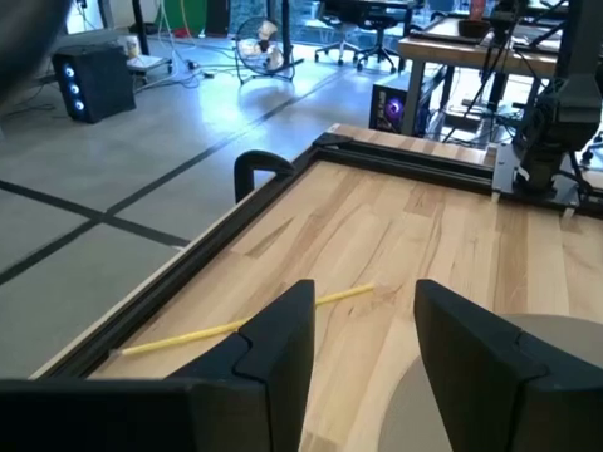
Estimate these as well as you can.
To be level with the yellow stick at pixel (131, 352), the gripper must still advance 8.5 in.
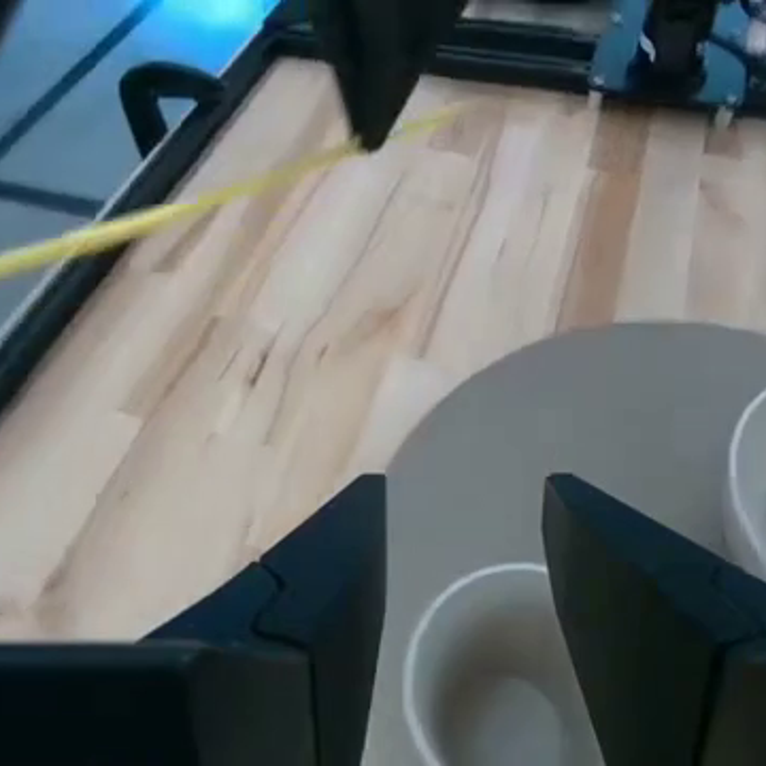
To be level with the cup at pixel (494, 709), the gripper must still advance 6.2 in.
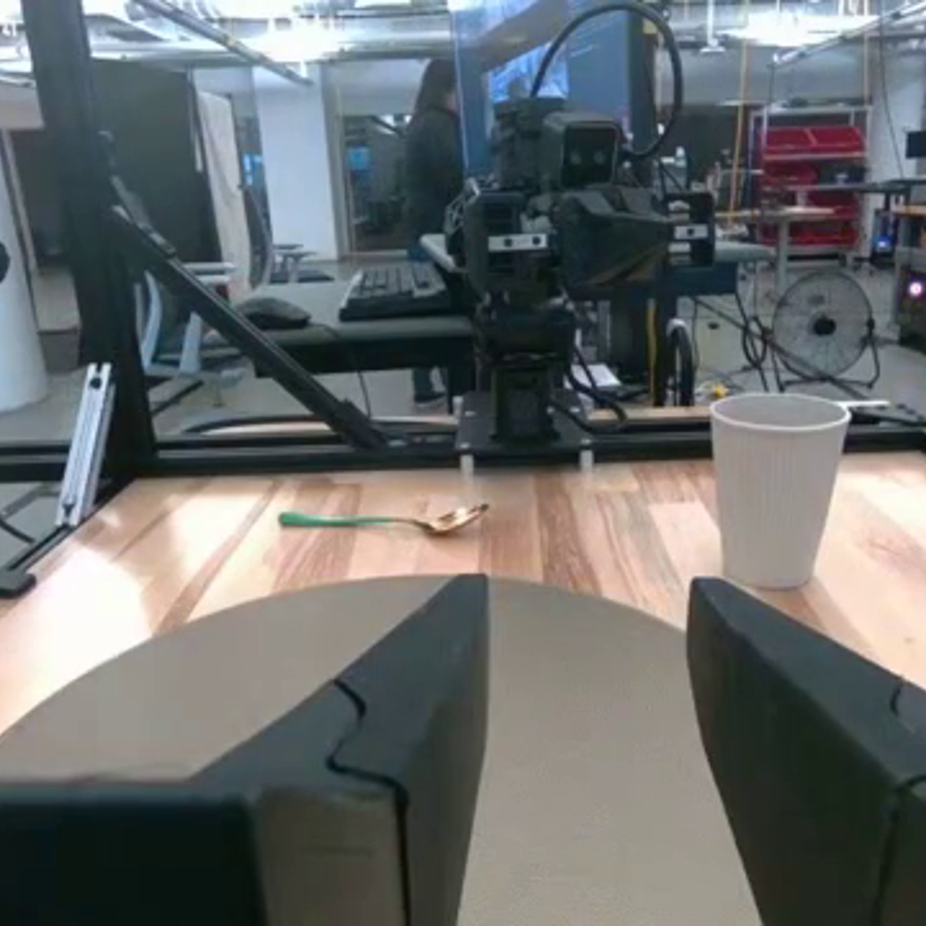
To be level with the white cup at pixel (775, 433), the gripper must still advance 14.0 in.
